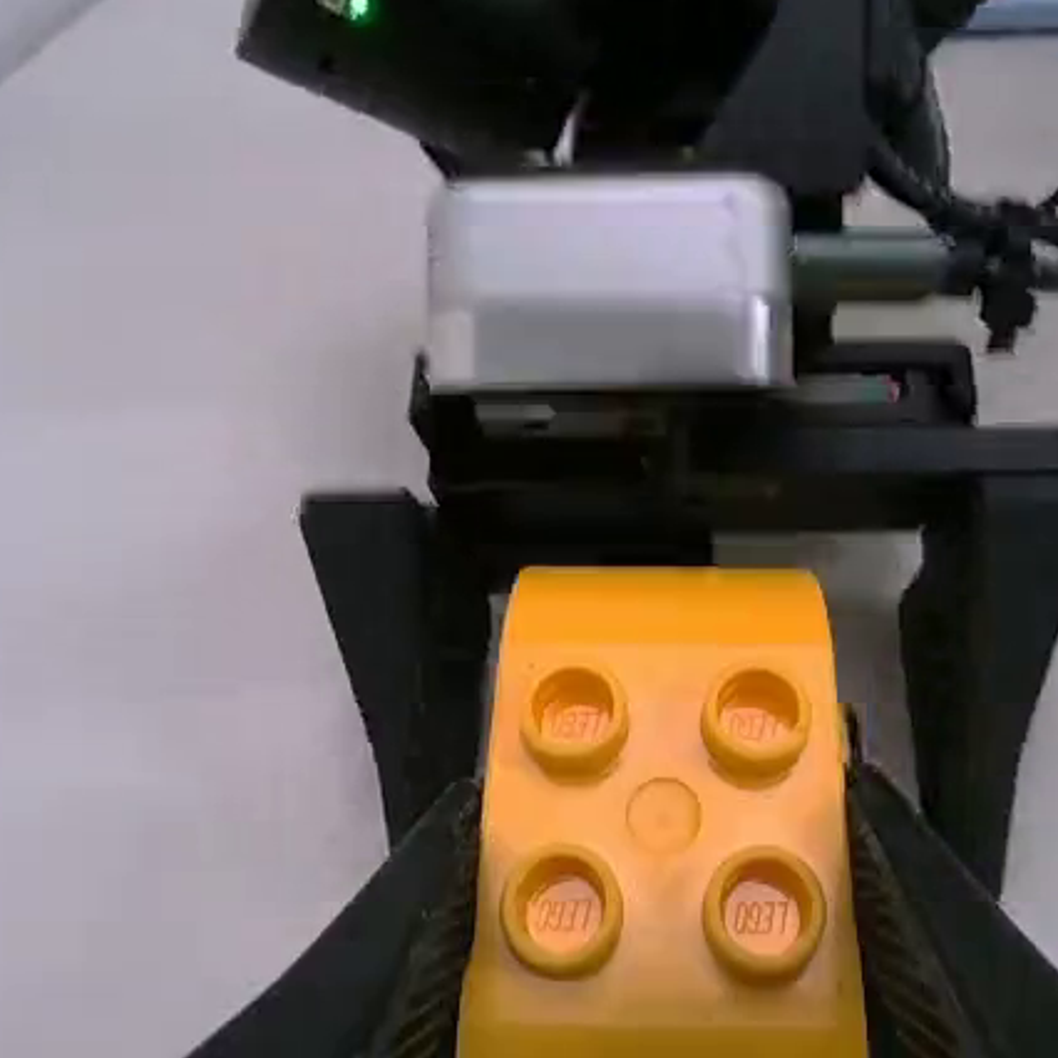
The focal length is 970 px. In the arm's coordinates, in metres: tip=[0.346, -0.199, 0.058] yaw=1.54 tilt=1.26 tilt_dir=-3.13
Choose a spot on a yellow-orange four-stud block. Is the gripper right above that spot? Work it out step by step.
Yellow-orange four-stud block: pixel (664, 962)
Going straight down, the gripper lands at: (664, 825)
Error right in the image ≈ 0.001 m
Error up in the image ≈ -0.016 m
Image right, in the arm's axes = (cos(yaw), sin(yaw)) = (cos(1.54), sin(1.54)) = (0.031, 1.000)
Image up, in the arm's axes = (-sin(yaw), cos(yaw)) = (-1.000, 0.031)
Move = error right × image right + error up × image up = 0.001 × (0.031, 1.000) + (-0.016) × (-1.000, 0.031) = (0.016, 0.001) m
New position = tip + move = (0.346, -0.199) + (0.016, 0.001) = (0.362, -0.198) m
Distance to move = √(0.016² + 0.001²) = 0.016 m
Lined up (within 0.02 m)? 0.016 < 0.02, so yes
